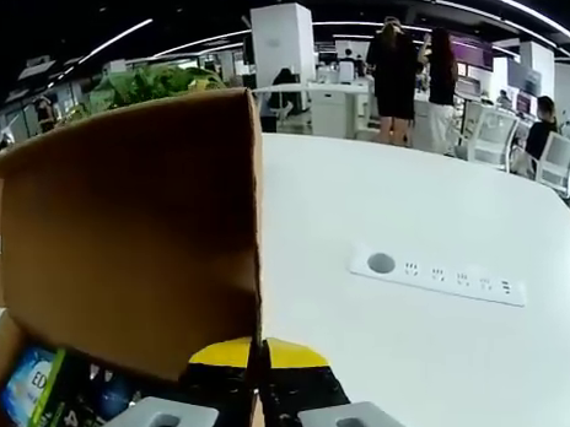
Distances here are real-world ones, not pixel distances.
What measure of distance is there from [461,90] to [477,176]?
263.0 centimetres

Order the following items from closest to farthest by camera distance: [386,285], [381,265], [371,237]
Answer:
[386,285] < [381,265] < [371,237]

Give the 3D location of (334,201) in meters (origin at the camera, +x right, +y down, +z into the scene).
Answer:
(0.097, -0.022, 0.498)

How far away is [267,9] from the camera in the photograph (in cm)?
412.7

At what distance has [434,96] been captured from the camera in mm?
2018

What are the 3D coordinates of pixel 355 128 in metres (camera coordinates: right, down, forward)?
(0.908, -1.071, 3.084)

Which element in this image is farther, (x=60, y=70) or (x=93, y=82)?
(x=93, y=82)

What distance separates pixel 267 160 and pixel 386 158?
34.2cm

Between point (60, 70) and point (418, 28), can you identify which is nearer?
point (60, 70)

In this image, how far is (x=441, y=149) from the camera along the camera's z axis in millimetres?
2215

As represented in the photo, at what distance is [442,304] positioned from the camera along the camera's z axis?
27.2 cm

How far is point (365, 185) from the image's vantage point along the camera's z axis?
21.83 inches

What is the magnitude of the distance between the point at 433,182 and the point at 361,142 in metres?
0.327

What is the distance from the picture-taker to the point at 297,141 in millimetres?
851

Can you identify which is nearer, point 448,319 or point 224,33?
point 448,319

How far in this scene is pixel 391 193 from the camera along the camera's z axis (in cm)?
52.1

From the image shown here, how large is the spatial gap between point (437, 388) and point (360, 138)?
3207 millimetres

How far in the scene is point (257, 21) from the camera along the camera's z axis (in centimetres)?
431.3

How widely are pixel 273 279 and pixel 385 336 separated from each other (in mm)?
159

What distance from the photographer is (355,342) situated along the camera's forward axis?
9.61 inches

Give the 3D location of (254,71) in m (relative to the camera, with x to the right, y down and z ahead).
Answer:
(-0.574, -3.030, 4.928)

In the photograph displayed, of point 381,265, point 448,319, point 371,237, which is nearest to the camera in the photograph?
point 448,319

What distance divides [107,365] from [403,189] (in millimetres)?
587
